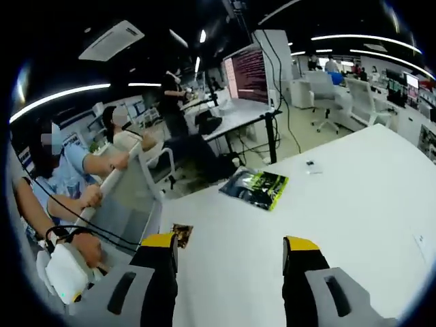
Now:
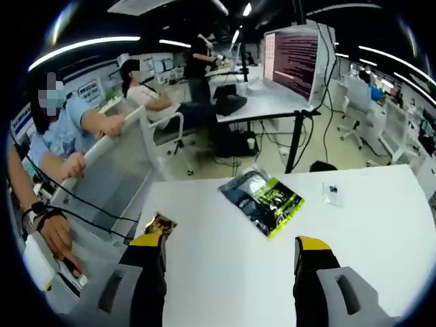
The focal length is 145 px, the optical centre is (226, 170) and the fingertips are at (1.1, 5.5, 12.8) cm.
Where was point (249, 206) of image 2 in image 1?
[246, 194]
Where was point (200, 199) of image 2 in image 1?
[207, 202]
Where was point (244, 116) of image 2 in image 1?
[223, 130]
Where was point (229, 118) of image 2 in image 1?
[212, 135]
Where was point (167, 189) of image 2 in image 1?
[177, 204]
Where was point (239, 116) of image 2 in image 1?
[219, 131]
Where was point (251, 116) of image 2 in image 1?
[228, 129]
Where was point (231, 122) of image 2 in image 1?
[214, 140]
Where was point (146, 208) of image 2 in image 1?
[163, 223]
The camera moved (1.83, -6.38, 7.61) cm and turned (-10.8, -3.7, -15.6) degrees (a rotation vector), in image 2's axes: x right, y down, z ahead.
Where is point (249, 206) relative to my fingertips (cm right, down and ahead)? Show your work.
In image 1: (246, 194)
Lens distortion: small
Corrected for the turn = (246, 194) rotated by (10.8, 3.7, 15.6) degrees = (252, 173)
Shift in y = 173 - 206 = -33 px
Pixels from centre = 173 - 170 = 3 px
Depth = (focal length · move down - pixels from centre · move ahead) / shift = (145 · (-6.38) - 3 · 7.61) / (-33) = (-925.1 - 22.83) / (-33) = -947.93 / (-33) = 28.7 cm
Right of the camera ≈ 4.7 cm
Down from the camera ≈ 7.4 cm
Offset = (right, down, depth) - fingertips = (4.7, 7.4, 28.7) - (1.1, 5.5, 12.8) = (3.6, 1.9, 15.9) cm
Would the fingertips close on that exact spot? no
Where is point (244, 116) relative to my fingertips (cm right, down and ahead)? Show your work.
In image 1: (223, 130)
Lens distortion: too large to triangulate
Depth ≈ 31.1 cm
Right of the camera ≈ 4.0 cm
Down from the camera ≈ -12.3 cm
Offset = (right, down, depth) - fingertips = (4.0, -12.3, 31.1) - (1.1, 5.5, 12.8) = (2.9, -17.8, 18.3) cm
Would the fingertips close on that exact spot? no
